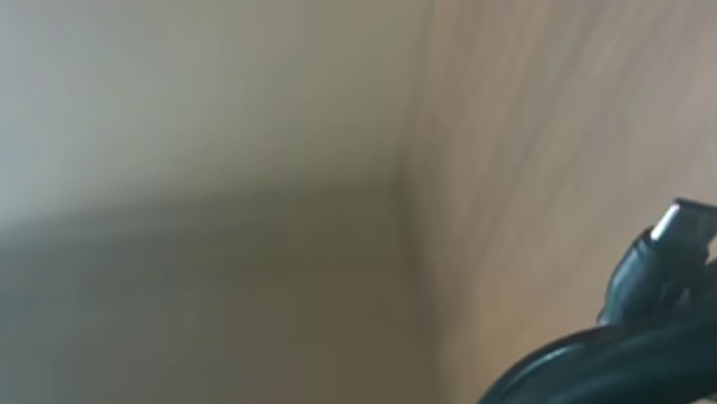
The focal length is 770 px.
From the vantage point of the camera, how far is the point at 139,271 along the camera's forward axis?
107.4cm

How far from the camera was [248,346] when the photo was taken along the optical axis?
1.028 meters

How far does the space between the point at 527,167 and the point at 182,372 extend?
64.4cm

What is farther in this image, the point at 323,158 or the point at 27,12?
the point at 323,158

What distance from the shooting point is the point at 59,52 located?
0.755 metres

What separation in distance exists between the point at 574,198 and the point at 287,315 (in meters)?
0.640

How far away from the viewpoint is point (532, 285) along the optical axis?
562 mm

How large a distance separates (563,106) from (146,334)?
74.6 cm

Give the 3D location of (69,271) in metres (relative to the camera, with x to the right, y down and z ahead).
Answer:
(-0.393, 0.097, 1.081)

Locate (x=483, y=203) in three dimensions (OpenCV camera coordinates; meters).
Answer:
(0.112, 0.001, 0.670)

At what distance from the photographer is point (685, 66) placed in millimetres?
322

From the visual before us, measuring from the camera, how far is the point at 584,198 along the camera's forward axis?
447mm

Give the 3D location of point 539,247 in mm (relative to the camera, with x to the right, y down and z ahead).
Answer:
(131, 33, 540)

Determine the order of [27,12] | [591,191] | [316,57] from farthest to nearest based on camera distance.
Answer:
[316,57]
[27,12]
[591,191]

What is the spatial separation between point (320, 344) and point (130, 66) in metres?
0.438

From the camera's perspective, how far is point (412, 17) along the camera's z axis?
77.3 cm

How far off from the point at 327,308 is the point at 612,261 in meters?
0.659

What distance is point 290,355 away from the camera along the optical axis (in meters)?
1.020

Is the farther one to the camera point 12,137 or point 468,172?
point 12,137

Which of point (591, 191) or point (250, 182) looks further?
point (250, 182)

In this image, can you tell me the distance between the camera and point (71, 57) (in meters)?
0.764

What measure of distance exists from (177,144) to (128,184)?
11.9cm

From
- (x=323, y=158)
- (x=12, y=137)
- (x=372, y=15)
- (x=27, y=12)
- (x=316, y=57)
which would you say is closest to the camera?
(x=27, y=12)
